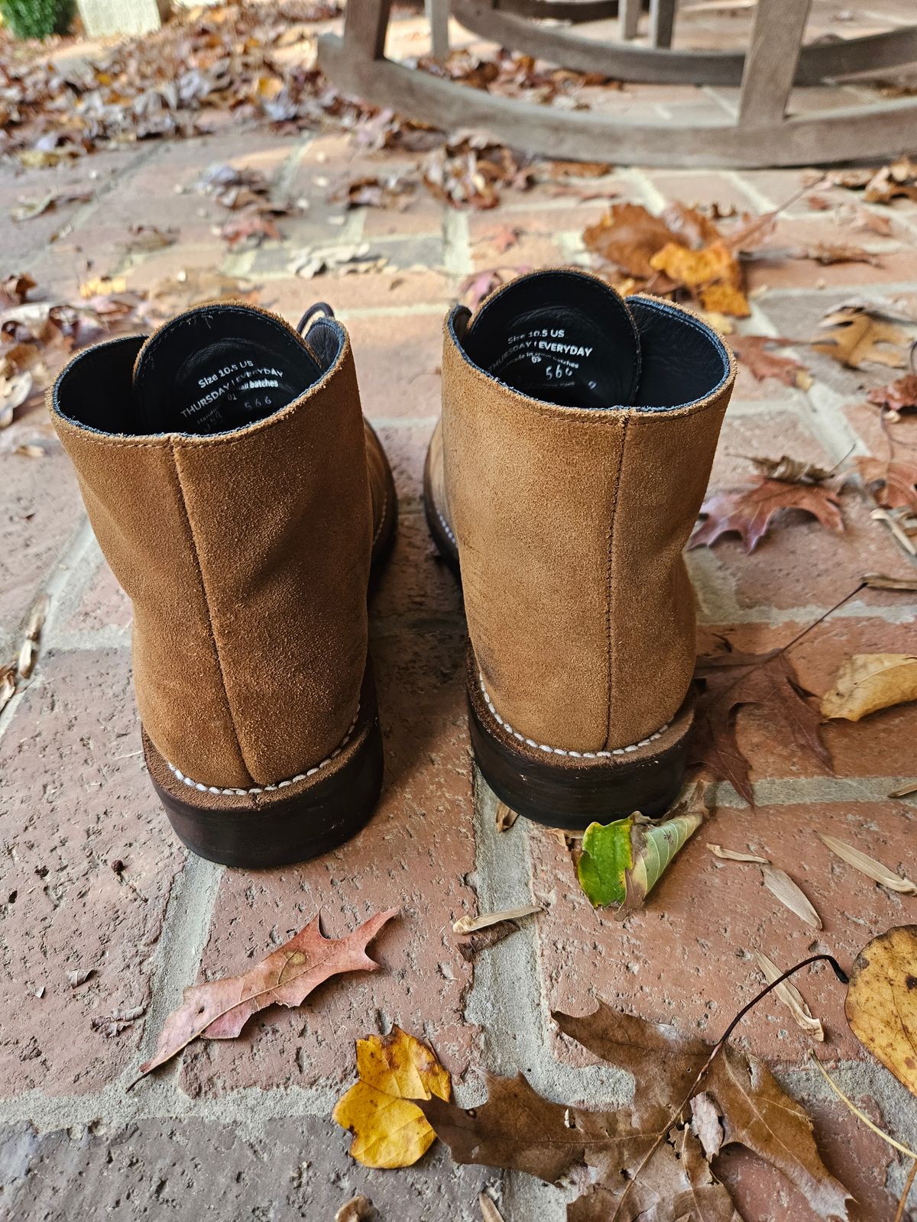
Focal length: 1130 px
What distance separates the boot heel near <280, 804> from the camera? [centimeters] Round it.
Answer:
About 39 cm
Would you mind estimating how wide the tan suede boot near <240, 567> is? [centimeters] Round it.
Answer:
About 9 cm
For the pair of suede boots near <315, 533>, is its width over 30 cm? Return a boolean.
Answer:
False
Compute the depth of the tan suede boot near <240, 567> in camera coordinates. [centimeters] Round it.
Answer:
About 35 cm
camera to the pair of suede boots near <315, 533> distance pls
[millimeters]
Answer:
About 366 mm
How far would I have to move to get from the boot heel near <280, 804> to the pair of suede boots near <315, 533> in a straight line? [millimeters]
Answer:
About 98 mm
